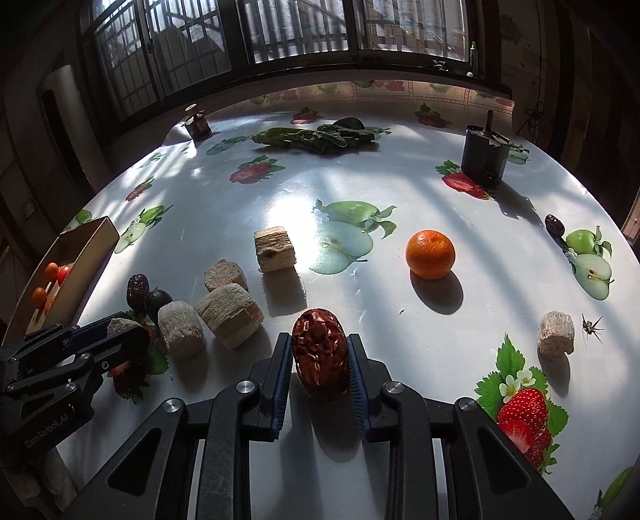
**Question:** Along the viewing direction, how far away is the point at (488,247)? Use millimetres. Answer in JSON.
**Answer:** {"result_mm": 164}

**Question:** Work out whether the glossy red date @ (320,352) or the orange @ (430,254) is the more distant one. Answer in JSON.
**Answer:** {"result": "orange"}

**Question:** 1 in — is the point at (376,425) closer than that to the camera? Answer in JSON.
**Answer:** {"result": false}

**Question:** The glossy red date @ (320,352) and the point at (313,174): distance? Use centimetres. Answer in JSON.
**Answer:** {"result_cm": 22.1}

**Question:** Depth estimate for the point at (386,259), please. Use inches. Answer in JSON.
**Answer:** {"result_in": 6.7}

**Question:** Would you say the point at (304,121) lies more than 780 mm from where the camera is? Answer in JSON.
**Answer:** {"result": false}

